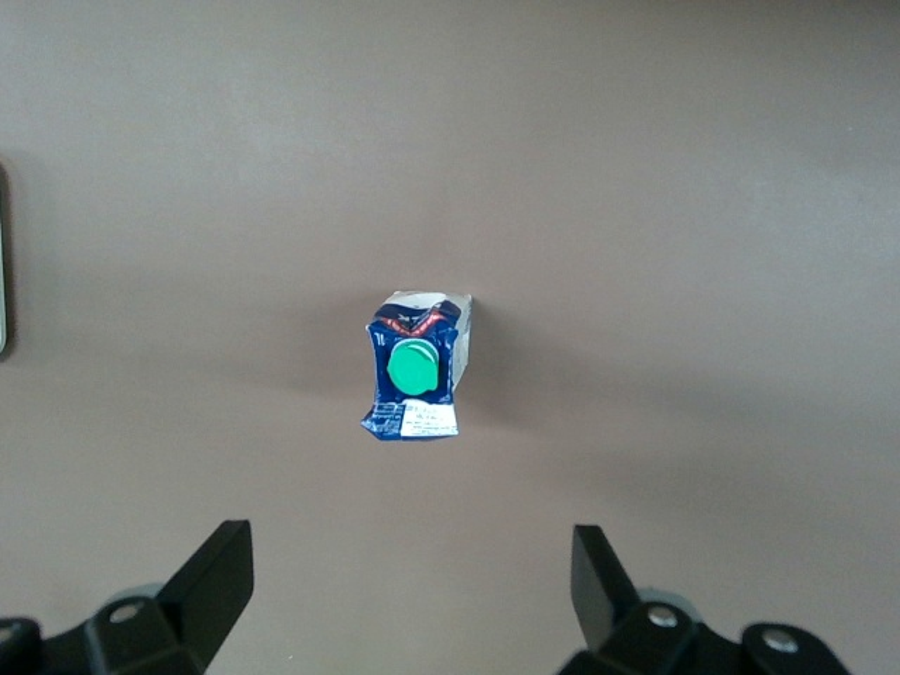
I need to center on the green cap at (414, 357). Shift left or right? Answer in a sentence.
In this image, the green cap at (414, 357) sits on the gripper's left.

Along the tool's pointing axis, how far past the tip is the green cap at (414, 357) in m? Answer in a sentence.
Moving straight along its axis, the tool tip reaches the level of the green cap at (414, 357) after 0.174 m.

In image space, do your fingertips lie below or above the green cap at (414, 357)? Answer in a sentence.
In the shot, the fingertips are below the green cap at (414, 357).

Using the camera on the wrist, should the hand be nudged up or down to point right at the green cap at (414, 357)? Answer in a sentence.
In the camera picture, the jaws need to travel toward the green cap at (414, 357) by going up.

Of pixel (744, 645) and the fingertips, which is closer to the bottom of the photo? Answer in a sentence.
Pixel (744, 645) is closer to the bottom edge than the fingertips.

